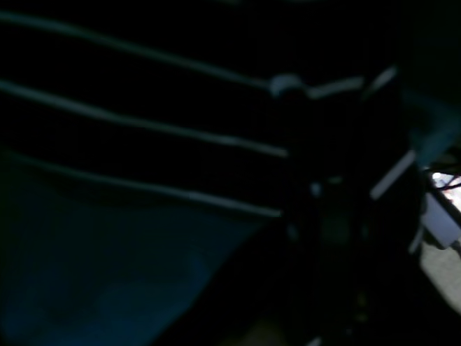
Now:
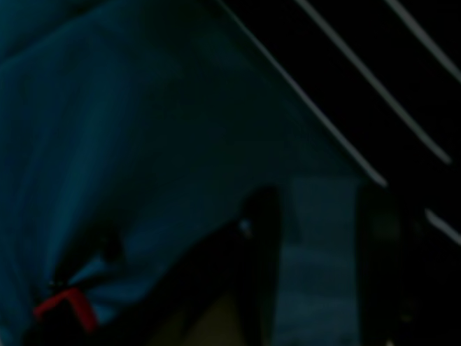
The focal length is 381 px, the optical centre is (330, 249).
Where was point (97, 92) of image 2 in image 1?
out of view
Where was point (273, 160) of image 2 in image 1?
[101, 186]
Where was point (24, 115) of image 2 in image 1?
out of view
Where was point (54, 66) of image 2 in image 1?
out of view
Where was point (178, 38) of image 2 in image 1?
out of view
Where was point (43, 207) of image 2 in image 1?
out of view
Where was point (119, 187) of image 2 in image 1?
out of view
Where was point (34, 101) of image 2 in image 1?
out of view
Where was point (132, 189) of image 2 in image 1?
out of view
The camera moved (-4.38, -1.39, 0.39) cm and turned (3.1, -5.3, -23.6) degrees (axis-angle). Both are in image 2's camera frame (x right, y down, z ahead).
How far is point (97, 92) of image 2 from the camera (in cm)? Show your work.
Same point in image 1: out of view, so can't triangulate
Estimated depth ≈ 19.1 cm
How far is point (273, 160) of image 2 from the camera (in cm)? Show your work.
Same point in image 1: (101, 186)
Lens distortion: small
With the camera's turn undone = (101, 186) rotated by (-3.1, 5.3, 23.6) degrees = (185, 134)
Disparity in x = 185 - 273 = -88 px
Pixels from centre = 185 - 330 = -145 px
Depth = (focal length * move right - pixels from centre * move ahead) / disparity = (381 * (-4.38) - (-145) * 0.39) / (-88) = (-1668.78 - (-56.55)) / (-88) = -1612.23 / (-88) = 18.3 cm
